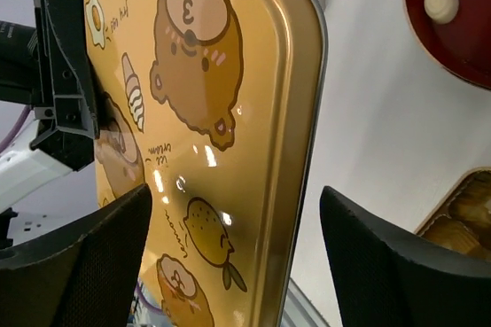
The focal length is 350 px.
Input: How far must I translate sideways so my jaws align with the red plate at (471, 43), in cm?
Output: Estimate: 20.4cm to the right.
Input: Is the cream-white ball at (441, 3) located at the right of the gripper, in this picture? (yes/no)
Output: Yes
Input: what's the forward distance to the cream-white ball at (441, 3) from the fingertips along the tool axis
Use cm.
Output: I'd say 22.9cm.
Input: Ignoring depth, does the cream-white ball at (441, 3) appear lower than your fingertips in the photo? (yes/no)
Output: No.
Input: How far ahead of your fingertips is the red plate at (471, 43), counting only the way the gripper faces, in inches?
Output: Approximately 7.2in.
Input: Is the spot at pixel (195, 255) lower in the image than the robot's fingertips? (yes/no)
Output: Yes.
